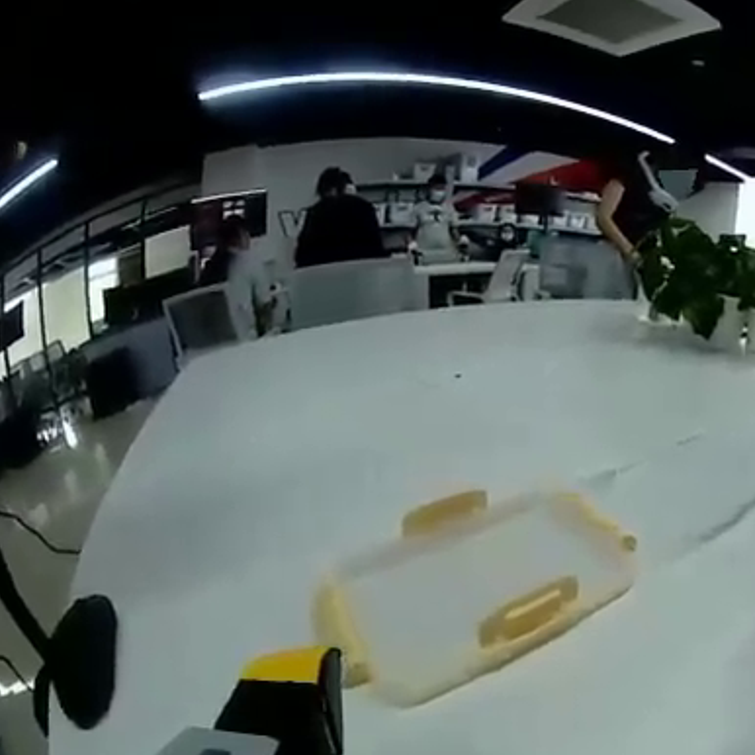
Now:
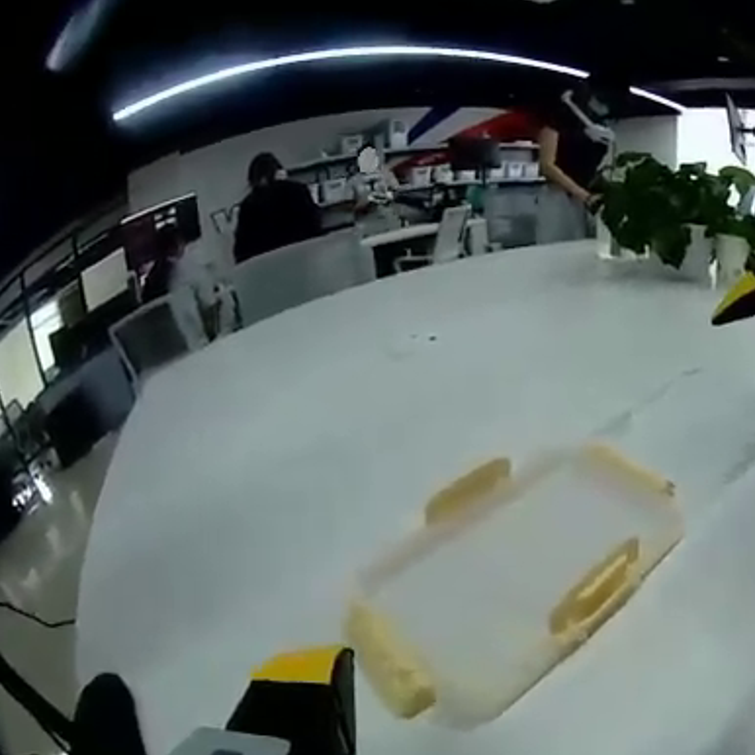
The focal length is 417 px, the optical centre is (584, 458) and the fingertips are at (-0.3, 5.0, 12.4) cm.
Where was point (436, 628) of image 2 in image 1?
[388, 622]
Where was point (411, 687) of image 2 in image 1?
[352, 664]
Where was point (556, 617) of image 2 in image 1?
[485, 631]
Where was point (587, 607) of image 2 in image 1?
[515, 629]
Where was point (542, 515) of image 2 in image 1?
[507, 546]
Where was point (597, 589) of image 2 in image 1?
[524, 614]
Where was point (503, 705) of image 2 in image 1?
[425, 697]
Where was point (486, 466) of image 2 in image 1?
[463, 494]
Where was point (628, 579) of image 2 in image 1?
[564, 614]
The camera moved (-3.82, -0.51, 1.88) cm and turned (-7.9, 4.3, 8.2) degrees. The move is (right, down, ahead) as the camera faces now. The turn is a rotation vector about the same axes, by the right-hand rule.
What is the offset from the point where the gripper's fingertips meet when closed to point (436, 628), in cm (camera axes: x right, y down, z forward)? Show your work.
In image 1: (388, 622)
Lens distortion: too large to triangulate
Depth by eye ≈ 18.5 cm
Right of the camera ≈ -7.3 cm
Down from the camera ≈ 8.4 cm
Offset = (right, down, depth) - fingertips = (-7.3, 8.4, 18.5) - (-0.3, 5.0, 12.4) = (-7.0, 3.4, 6.1) cm
Would the fingertips close on that exact spot? no
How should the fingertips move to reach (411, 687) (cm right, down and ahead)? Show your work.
In image 1: (352, 664)
Lens distortion: too large to triangulate
Depth by eye ≈ 15.4 cm
Right of the camera ≈ -7.7 cm
Down from the camera ≈ 10.3 cm
Offset = (right, down, depth) - fingertips = (-7.7, 10.3, 15.4) - (-0.3, 5.0, 12.4) = (-7.4, 5.3, 3.0) cm
Would the fingertips close on that exact spot? no
